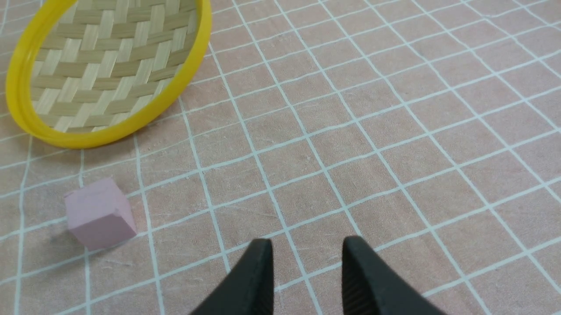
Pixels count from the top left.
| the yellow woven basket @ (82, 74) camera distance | 40.8 centimeters. |
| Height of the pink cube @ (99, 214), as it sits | 3.4 centimeters. |
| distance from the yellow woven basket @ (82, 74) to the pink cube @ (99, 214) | 20.1 centimeters. |
